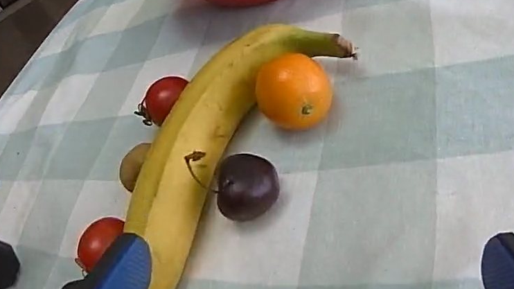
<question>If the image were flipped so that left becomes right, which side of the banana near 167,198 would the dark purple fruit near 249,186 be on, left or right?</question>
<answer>left</answer>
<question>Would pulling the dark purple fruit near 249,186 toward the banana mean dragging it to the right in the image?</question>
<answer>no</answer>
